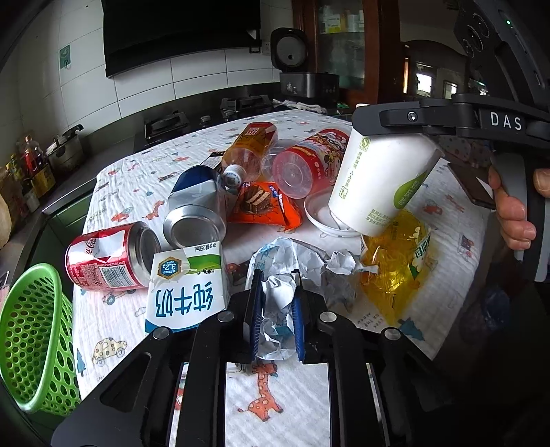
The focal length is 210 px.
Comparing how far the point at x=272, y=362 and the point at x=210, y=61 are from the camera, the nearer is the point at x=272, y=362.
In camera coordinates, the point at x=285, y=67 has a depth of forty inches.
The photo places the point at x=263, y=93 at a depth of forty-eight inches.
